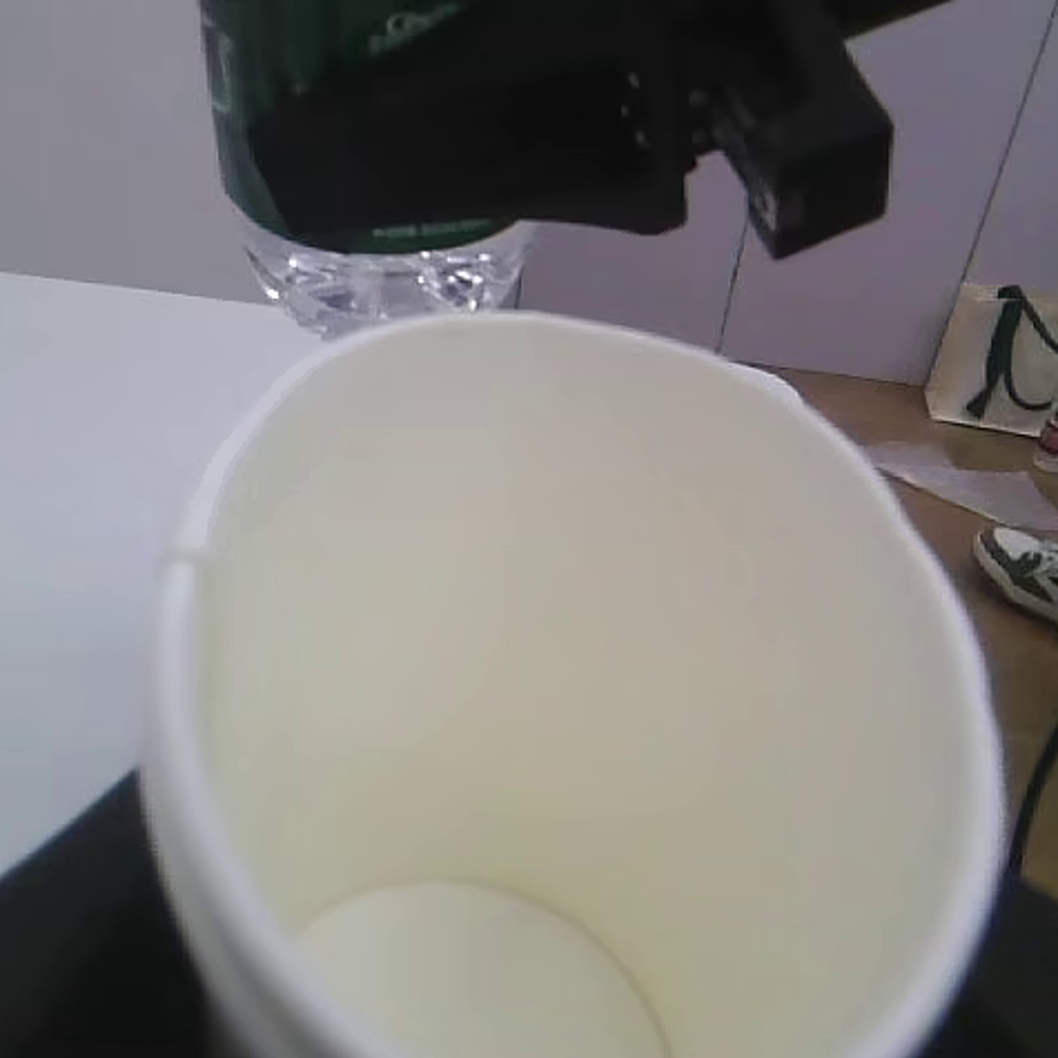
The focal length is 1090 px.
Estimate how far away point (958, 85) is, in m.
1.813
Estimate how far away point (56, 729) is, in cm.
29.7
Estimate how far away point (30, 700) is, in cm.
30.5
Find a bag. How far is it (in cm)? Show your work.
Location: (1010, 355)
Edges: (1028, 434), (1053, 299)
Apparent size = sqrt((1053 - 1028)^2 + (434 - 299)^2) = 137 px
Actual size ≈ 24.6 cm
Distance from the camera = focal length * actual size / apparent size = 1090 * 24.6 / 137 = 195.7 cm
